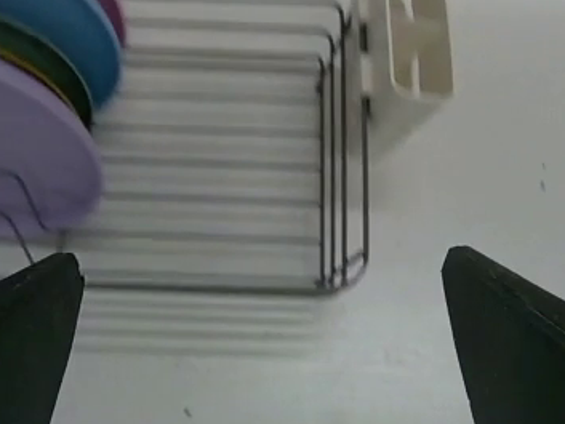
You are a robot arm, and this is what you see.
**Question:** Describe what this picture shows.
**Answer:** A gripper is held above a white surface with a wire dish rack that has colorful plates on the left and a whitish plastic holder attached on the right.

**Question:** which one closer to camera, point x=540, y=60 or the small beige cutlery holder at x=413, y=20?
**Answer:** small beige cutlery holder at x=413, y=20

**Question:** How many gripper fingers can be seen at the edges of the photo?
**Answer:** Two gripper fingers.

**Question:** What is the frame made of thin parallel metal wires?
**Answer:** It is a wire dish rack.

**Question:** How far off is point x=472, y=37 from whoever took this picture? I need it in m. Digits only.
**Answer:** 0.569

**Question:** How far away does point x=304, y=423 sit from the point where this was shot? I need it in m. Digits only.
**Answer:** 0.441

